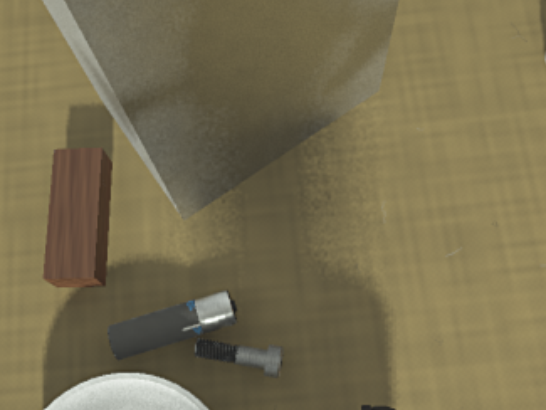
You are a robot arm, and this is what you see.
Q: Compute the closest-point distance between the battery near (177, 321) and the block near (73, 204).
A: Approx. 1.8 cm.
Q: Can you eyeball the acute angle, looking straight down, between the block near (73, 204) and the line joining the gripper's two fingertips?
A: Approx. 89 deg.
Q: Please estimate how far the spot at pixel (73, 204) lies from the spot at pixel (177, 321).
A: Approx. 6.6 cm.
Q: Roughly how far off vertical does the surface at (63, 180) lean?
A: Approx. 90 deg.
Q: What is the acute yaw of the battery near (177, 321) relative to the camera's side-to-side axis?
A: Approx. 17 deg.
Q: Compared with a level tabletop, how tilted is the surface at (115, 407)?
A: Approx. 50 deg.
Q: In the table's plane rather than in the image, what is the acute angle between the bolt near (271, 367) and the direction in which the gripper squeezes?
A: Approx. 12 deg.
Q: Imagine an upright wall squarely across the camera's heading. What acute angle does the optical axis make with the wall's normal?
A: Approx. 72 deg.
